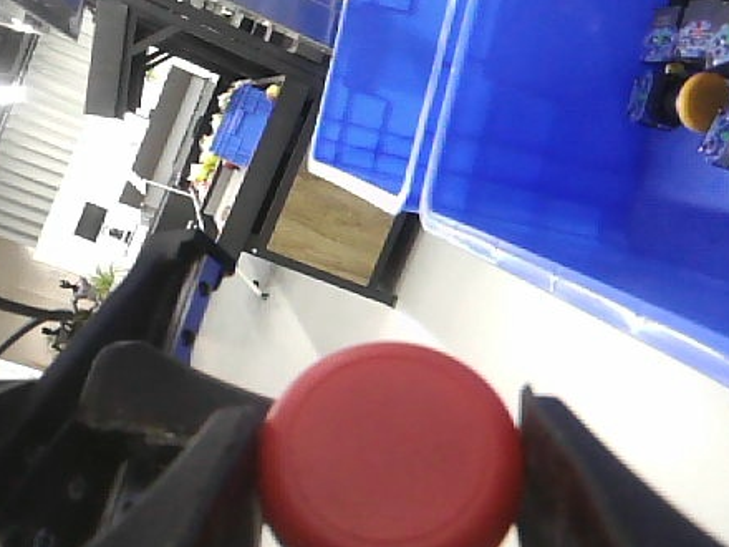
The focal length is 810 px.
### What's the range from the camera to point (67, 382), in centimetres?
Approximately 21 centimetres.

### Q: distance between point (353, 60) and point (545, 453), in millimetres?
Approximately 982 millimetres.

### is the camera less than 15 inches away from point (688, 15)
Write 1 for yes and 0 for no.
0

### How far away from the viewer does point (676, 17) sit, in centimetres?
Approximately 56 centimetres.

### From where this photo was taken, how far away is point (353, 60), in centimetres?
Approximately 104 centimetres.

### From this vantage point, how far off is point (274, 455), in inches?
Approximately 4 inches.

